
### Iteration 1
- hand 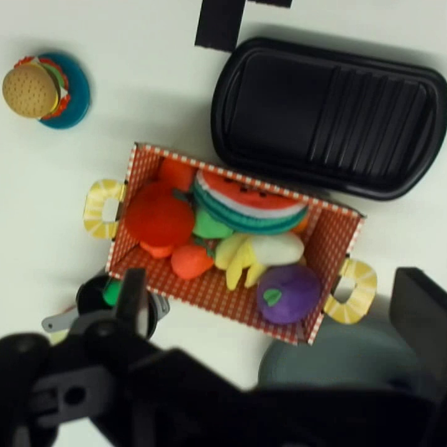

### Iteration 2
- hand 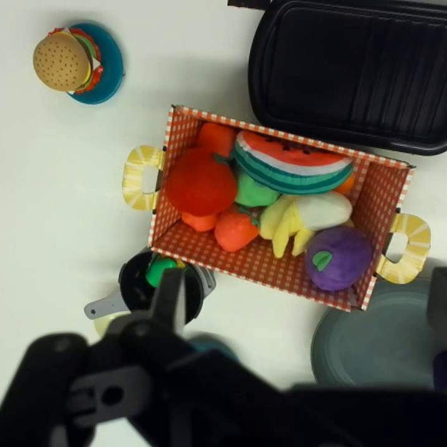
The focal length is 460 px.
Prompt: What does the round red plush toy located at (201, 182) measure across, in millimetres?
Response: Roughly 79 mm.

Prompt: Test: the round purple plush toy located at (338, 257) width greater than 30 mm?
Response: Yep.

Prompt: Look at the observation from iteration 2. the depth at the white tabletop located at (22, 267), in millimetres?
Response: Roughly 747 mm.

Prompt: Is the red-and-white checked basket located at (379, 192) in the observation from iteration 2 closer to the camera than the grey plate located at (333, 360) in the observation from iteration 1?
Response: Yep.

